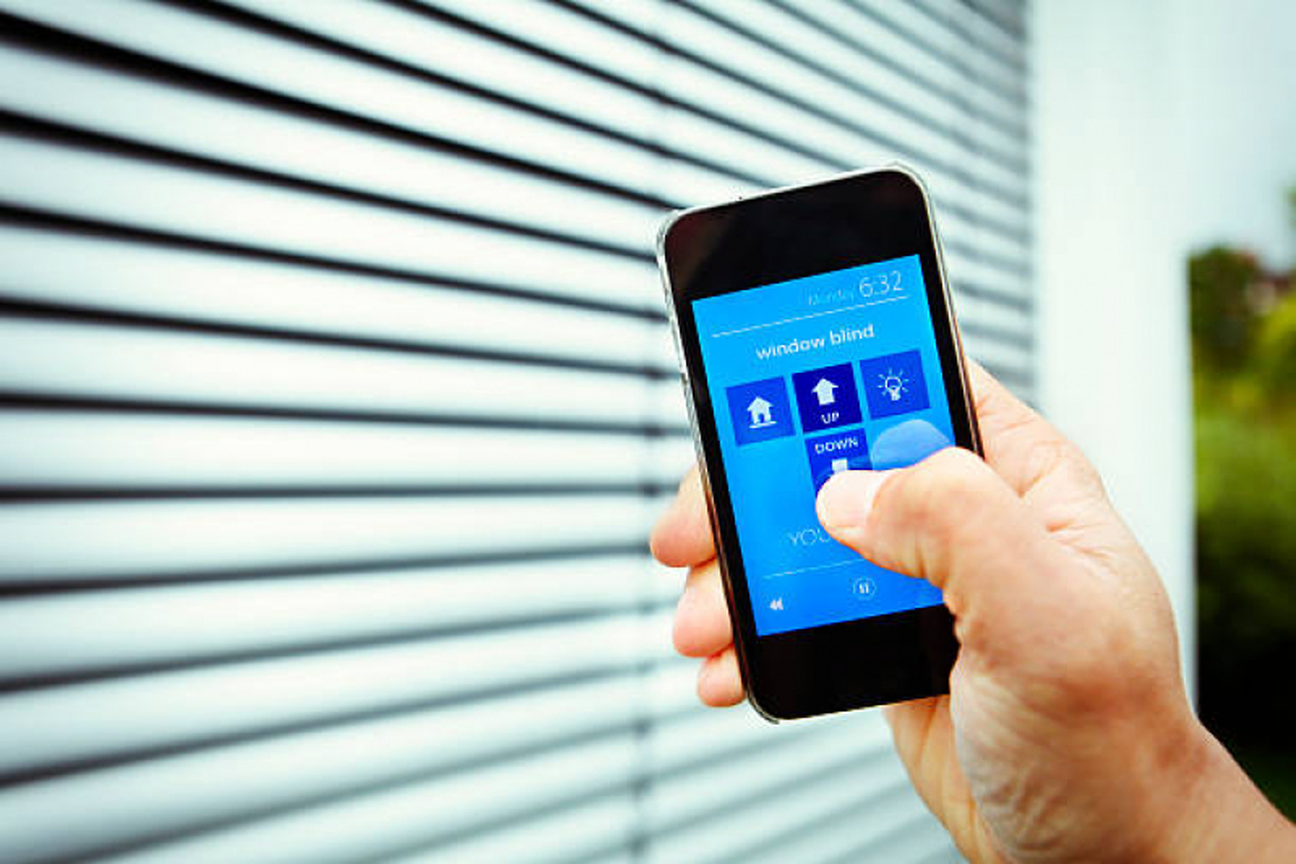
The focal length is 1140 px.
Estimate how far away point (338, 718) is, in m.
0.25
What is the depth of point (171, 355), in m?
0.23
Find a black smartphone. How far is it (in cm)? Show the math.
Location: (813, 410)
Opposite edges: (803, 187), (832, 707)
Size in the image = sqrt((832 - 803)**2 + (707 - 187)**2) = 521 px
Actual size ~ 11.0 cm
Depth = focal length * actual size / size in the image = 1140 * 11.0 / 521 = 24.1 cm
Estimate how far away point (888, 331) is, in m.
0.24
